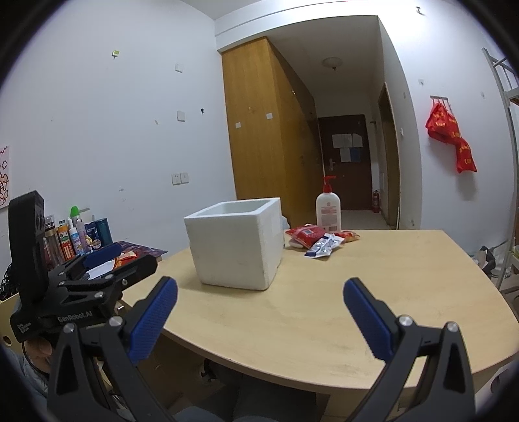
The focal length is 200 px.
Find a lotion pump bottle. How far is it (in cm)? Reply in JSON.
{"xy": [328, 211], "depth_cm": 61.2}
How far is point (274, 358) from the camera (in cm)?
21.9
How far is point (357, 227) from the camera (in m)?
2.910
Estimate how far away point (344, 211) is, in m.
3.954
